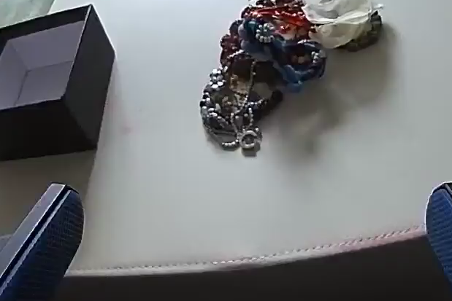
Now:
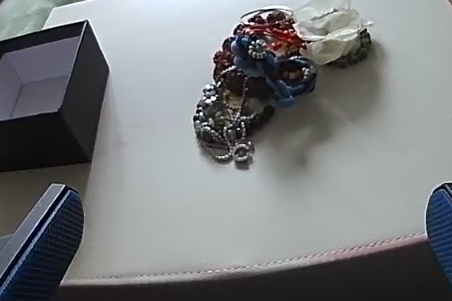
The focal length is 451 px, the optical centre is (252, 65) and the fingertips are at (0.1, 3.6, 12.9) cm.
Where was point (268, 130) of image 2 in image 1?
[276, 116]
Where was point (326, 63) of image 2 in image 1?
[335, 46]
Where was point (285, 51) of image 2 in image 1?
[293, 34]
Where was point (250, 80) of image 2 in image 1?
[258, 64]
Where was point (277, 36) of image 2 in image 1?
[286, 19]
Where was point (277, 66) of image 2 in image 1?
[285, 50]
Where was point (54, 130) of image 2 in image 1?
[58, 117]
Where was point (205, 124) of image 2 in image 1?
[212, 110]
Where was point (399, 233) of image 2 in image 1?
[408, 225]
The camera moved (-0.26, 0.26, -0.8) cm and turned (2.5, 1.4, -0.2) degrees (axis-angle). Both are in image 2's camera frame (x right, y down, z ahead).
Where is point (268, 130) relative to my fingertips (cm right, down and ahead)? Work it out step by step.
In image 1: (276, 116)
Lens distortion: small
With the camera's turn undone = (276, 116) rotated by (-2.5, -1.4, 0.2) degrees = (265, 136)
Disparity in y = 136 - 130 = 6 px, too small to triangulate
Estimated depth ~ 32.5 cm
Right of the camera = (x - centre x) * depth / focal length = (268 - 252) * 32.5 / 451 = 1.2 cm
Down from the camera = (y - centre y) * depth / focal length = (130 - 65) * 32.5 / 451 = 4.7 cm
Offset = (right, down, depth) - fingertips = (1.2, 4.7, 32.5) - (0.1, 3.6, 12.9) = (1.1, 1.1, 19.6) cm
Would the fingertips close on that exact spot? no
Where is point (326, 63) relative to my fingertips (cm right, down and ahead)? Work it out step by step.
In image 1: (335, 46)
Lens distortion: small
With the camera's turn undone = (335, 46) rotated by (-2.5, -1.4, 0.2) degrees = (324, 66)
Disparity in y = 66 - 63 = 3 px, too small to triangulate
Estimated depth ~ 34.5 cm
Right of the camera = (x - centre x) * depth / focal length = (326 - 252) * 34.5 / 451 = 5.7 cm
Down from the camera = (y - centre y) * depth / focal length = (63 - 65) * 34.5 / 451 = -0.2 cm
Offset = (right, down, depth) - fingertips = (5.7, -0.2, 34.5) - (0.1, 3.6, 12.9) = (5.6, -3.8, 21.6) cm
Would the fingertips close on that exact spot? no
